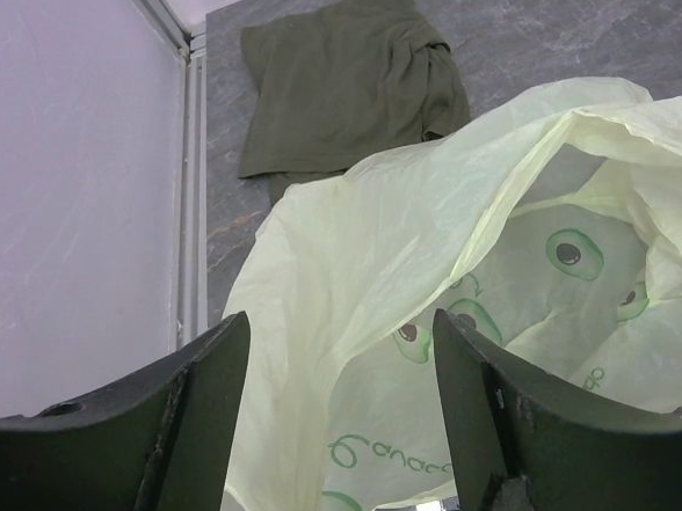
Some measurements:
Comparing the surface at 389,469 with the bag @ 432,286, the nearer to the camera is the bag @ 432,286.
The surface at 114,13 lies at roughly fifty-nine centimetres from the camera.
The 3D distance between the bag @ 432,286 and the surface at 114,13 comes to fifty-nine centimetres.
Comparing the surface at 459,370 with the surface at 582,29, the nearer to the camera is the surface at 459,370.
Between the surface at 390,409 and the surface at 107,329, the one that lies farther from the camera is the surface at 107,329.
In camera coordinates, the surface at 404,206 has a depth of twenty-seven centimetres.
